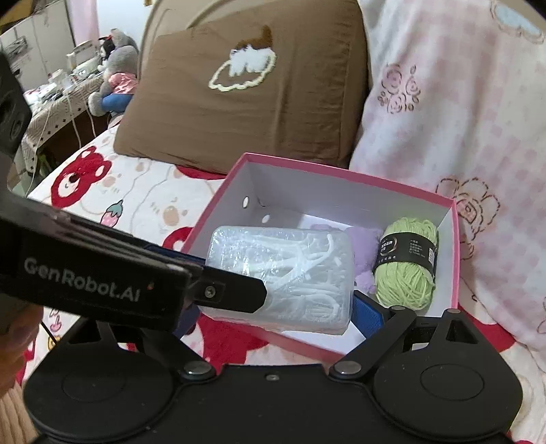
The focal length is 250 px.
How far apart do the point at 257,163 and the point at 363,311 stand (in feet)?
0.885

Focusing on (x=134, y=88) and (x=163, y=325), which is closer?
(x=163, y=325)

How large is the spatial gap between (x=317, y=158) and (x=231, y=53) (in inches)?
9.90

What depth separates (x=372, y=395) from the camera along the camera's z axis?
0.046 m

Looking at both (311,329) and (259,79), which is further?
(259,79)

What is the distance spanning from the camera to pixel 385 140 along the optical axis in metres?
0.287

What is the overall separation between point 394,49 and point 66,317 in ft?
2.102

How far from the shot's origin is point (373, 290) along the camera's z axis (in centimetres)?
28.1

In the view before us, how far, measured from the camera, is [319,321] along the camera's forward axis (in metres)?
0.115

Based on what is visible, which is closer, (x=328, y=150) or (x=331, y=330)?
(x=331, y=330)

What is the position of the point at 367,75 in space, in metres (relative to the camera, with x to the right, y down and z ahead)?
(0.143, -0.243, 0.306)

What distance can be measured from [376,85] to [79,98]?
1274 millimetres

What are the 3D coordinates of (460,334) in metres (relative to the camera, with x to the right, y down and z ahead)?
(0.068, 0.035, 0.068)

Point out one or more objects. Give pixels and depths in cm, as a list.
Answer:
- lime-green yarn ball (406, 265): 25.1 cm

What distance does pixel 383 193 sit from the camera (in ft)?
0.942

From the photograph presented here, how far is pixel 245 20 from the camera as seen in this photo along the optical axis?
338 millimetres

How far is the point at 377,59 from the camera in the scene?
0.864 feet

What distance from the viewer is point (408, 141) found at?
0.265m
